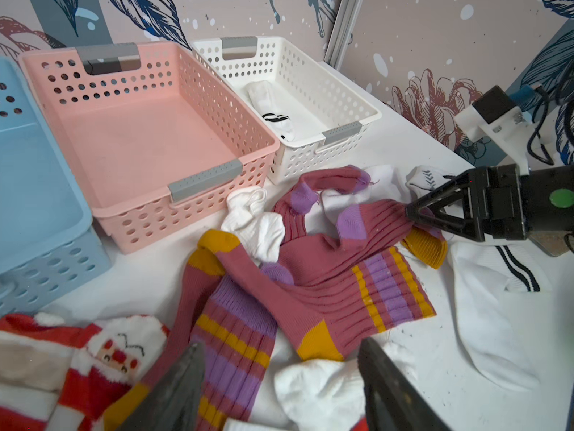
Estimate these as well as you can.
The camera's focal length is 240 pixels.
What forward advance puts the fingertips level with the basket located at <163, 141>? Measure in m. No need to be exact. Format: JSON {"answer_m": 0.32}
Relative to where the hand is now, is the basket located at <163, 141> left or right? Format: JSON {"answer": "left"}
